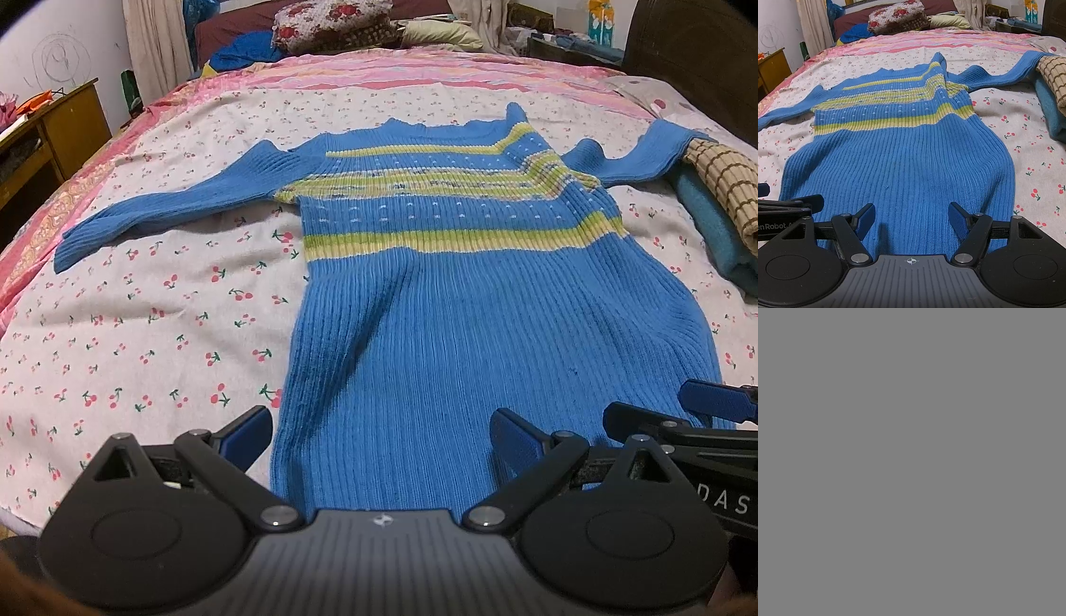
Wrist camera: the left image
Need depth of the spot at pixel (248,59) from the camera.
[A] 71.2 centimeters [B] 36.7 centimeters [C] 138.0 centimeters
[C] 138.0 centimeters
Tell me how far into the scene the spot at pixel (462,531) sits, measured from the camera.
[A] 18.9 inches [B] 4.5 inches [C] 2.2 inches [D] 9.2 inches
[C] 2.2 inches
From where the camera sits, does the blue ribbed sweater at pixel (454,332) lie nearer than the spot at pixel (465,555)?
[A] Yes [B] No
[B] No
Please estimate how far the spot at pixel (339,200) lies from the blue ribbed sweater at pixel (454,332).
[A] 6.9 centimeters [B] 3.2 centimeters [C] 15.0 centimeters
[C] 15.0 centimeters
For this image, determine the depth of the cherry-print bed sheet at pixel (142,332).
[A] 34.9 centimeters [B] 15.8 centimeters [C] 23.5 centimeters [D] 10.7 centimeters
[C] 23.5 centimeters
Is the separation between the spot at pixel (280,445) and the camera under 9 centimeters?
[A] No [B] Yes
[A] No
